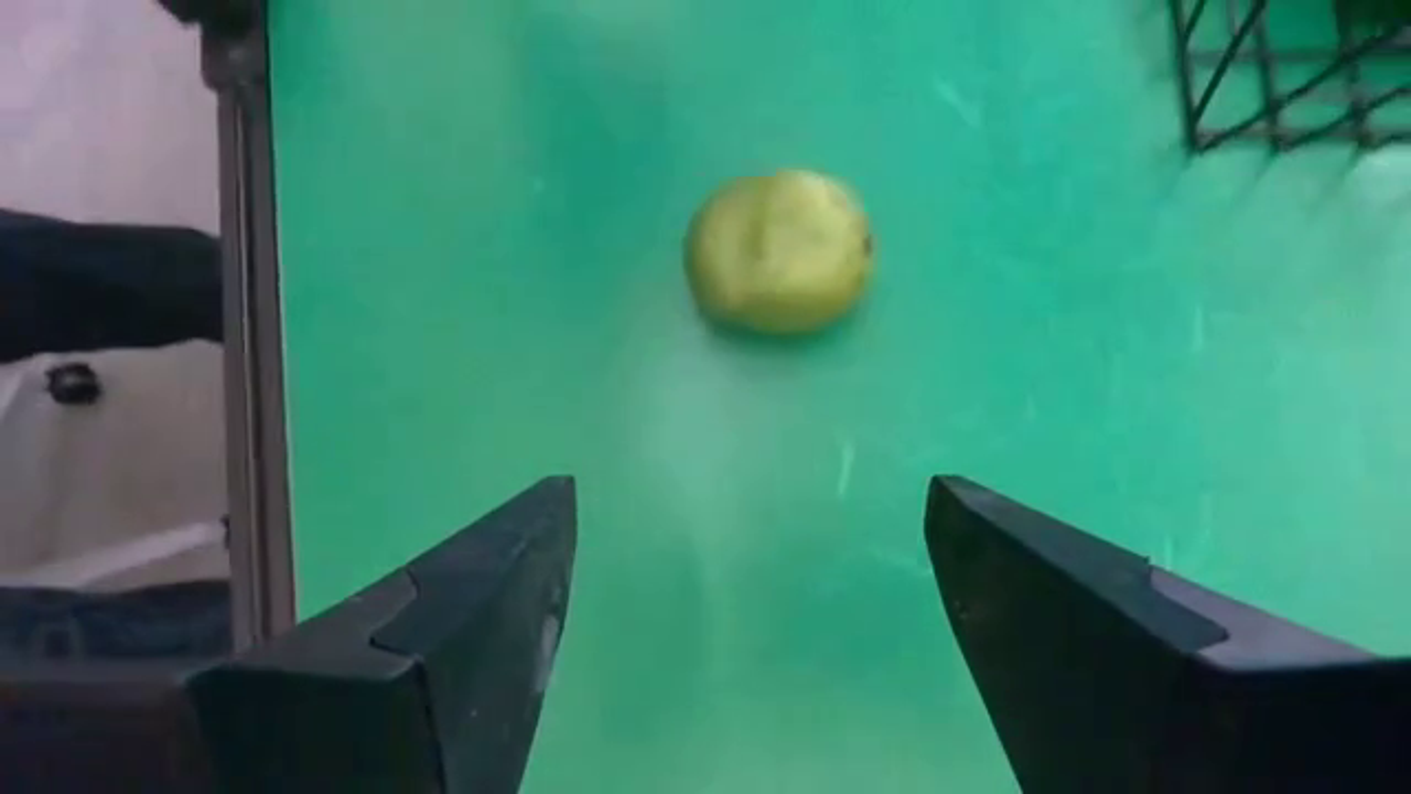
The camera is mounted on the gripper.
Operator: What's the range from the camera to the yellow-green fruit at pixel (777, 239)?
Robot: It's about 19.9 cm away.
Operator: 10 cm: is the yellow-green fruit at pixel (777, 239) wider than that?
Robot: Nope
